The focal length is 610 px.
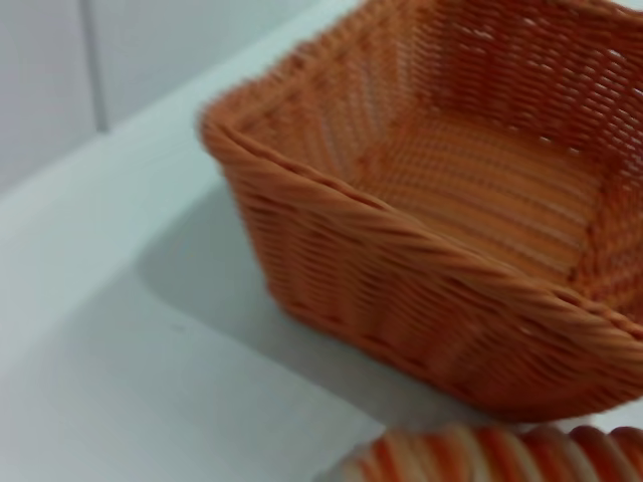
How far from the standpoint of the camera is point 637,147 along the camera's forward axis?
374 millimetres

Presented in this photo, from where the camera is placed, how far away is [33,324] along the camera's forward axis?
0.862ft

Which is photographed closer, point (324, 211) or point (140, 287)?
point (324, 211)

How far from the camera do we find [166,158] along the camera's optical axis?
35.9 centimetres

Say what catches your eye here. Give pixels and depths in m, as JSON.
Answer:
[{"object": "basket", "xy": [422, 251], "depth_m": 0.186}, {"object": "bread", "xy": [502, 458], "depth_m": 0.205}]

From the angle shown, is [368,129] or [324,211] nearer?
[324,211]

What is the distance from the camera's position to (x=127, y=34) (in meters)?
0.352

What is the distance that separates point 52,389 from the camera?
24.2 centimetres

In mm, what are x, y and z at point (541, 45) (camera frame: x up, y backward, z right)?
(123, -382, 140)

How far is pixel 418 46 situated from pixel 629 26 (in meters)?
0.121

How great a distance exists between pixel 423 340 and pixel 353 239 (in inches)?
2.14

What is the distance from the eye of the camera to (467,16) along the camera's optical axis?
1.284ft

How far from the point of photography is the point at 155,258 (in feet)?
0.983

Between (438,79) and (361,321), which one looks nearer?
(361,321)

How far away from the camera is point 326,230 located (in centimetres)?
20.6

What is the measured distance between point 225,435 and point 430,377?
0.277 feet

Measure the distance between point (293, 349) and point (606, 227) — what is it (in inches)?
7.44

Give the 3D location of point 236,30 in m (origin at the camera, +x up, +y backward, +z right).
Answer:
(0.156, -0.449, -0.057)
